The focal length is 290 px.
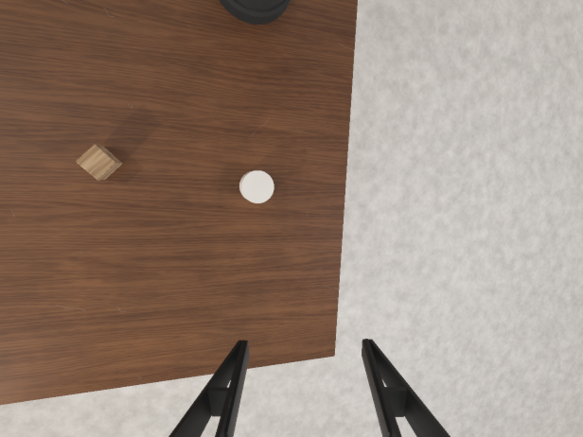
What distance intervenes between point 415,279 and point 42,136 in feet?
5.493

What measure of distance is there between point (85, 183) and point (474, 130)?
1.812 meters

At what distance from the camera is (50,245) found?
0.301 meters

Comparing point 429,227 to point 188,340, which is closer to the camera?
point 188,340

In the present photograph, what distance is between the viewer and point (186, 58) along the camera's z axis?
0.311 metres

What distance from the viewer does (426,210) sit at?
5.150ft

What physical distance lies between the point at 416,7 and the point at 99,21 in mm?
1573

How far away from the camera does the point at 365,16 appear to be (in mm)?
1319

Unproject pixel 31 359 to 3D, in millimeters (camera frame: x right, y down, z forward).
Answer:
(-278, 151, 312)

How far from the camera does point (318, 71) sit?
0.353m

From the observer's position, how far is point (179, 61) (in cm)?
30.9

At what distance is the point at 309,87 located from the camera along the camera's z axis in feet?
1.158

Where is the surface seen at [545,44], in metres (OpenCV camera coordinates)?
(1.420, -0.970, 1.633)

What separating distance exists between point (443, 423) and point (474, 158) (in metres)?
1.632

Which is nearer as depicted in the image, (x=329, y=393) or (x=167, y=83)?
(x=167, y=83)

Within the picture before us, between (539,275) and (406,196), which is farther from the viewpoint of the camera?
(539,275)

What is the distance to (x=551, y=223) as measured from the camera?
1.856 metres
